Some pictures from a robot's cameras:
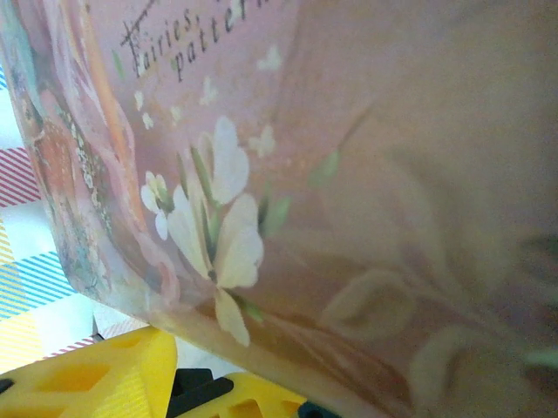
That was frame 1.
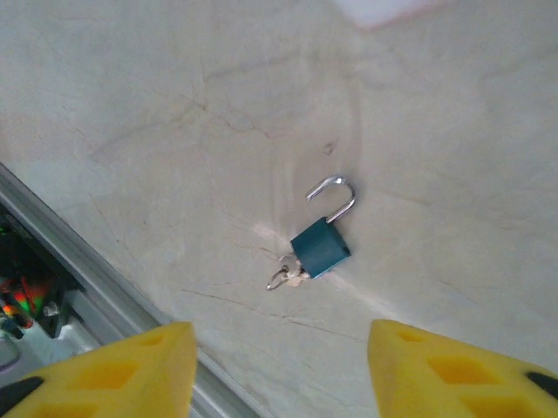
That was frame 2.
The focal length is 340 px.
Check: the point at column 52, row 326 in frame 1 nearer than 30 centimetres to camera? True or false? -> false
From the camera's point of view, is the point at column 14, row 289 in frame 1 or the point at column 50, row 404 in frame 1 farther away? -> the point at column 14, row 289 in frame 1
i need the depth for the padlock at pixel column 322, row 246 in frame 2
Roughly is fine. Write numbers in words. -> seventeen centimetres
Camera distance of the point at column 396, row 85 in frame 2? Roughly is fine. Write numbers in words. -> sixteen centimetres
